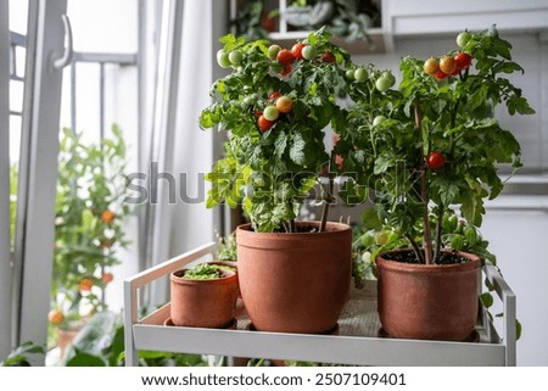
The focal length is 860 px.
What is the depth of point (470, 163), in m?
1.245
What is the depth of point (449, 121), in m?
1.268
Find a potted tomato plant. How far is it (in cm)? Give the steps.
Location: (434, 177)
Endpoints: (414, 338), (460, 33)
Size in pixels = √((460 - 414)² + (338 - 33)²) = 308 px
Real size ≈ 44.9 cm
Distance from the camera = focal length × real size / size in pixels = 860 × 44.9 / 308 = 125.4 cm
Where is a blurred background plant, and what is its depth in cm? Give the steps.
Location: (85, 227)
Endpoints: (71, 336), (115, 124)
Size in pixels = √((115 - 71)² + (336 - 124)²) = 217 px
Real size ≈ 54.8 cm
Distance from the camera = focal length × real size / size in pixels = 860 × 54.8 / 217 = 217.2 cm
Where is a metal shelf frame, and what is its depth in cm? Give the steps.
Location: (303, 341)
Endpoints: (124, 323), (512, 348)
Size in pixels = √((512 - 124)² + (348 - 323)²) = 389 px
Real size ≈ 58.0 cm
Distance from the camera = focal length × real size / size in pixels = 860 × 58.0 / 389 = 128.2 cm
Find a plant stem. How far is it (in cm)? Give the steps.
Location: (424, 193)
Endpoints: (417, 99), (429, 263)
Size in pixels = √((429 - 417)² + (263 - 99)²) = 164 px
Real size ≈ 24.8 cm
Distance from the camera = focal length × real size / size in pixels = 860 × 24.8 / 164 = 130.0 cm
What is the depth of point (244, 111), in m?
1.289
